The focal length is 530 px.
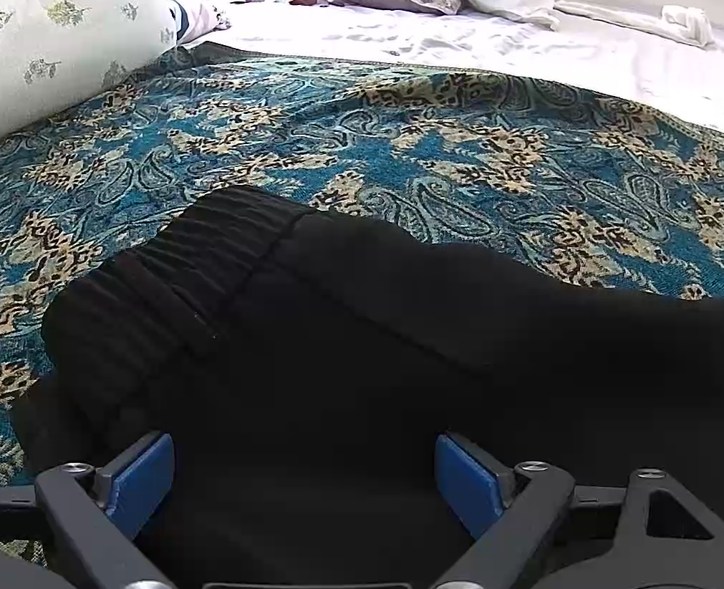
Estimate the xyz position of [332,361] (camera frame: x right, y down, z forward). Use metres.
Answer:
(-0.009, 0.021, 0.171)

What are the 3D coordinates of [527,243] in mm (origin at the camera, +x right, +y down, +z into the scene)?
(92, -28, 287)

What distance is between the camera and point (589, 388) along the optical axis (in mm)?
167

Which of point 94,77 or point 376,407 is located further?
point 94,77

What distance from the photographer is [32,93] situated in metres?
0.475

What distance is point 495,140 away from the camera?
405mm

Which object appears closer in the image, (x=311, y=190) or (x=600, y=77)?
(x=311, y=190)

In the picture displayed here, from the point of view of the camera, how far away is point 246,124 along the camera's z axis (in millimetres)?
448

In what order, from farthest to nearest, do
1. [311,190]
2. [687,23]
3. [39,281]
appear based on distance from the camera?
[687,23]
[311,190]
[39,281]

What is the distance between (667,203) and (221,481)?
1.086ft

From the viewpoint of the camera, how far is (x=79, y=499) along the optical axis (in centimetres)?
7.7

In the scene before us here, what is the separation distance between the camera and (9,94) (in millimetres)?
449

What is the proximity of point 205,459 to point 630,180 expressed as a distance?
0.339 metres

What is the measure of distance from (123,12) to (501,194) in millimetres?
548

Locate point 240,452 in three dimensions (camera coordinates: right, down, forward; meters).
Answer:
(-0.037, 0.049, 0.158)

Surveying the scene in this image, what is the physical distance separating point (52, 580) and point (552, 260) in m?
0.269

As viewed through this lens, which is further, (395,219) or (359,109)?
(359,109)

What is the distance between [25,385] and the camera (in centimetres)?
20.8

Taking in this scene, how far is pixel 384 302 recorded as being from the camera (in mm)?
182

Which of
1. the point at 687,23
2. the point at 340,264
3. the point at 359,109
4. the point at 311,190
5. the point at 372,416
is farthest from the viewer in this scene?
the point at 687,23

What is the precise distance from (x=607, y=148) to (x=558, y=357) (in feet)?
0.941

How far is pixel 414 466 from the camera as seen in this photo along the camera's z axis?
0.156 m

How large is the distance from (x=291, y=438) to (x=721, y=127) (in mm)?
588
